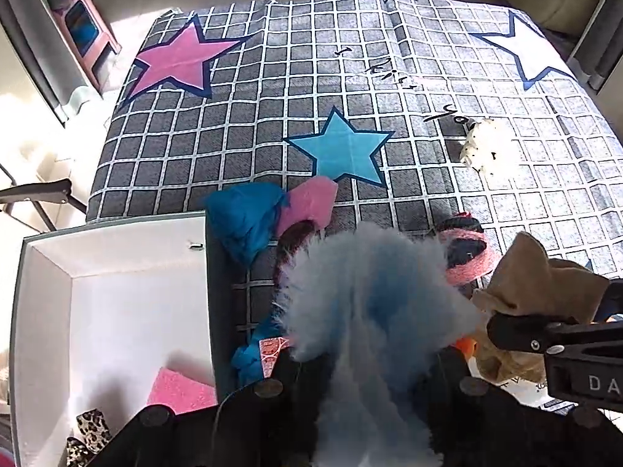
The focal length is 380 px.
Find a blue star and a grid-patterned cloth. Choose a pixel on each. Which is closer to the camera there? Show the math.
Blue star: at (341, 150), depth ≈ 45.0 cm
Grid-patterned cloth: at (389, 61), depth ≈ 53.5 cm
Comparison: 45.0 < 53.5
Answer: blue star
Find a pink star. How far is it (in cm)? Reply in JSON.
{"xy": [178, 61], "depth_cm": 50.7}
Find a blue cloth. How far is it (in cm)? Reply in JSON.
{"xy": [242, 214], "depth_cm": 33.9}
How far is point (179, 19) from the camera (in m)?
0.565
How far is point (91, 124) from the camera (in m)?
1.144
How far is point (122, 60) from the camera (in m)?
1.320
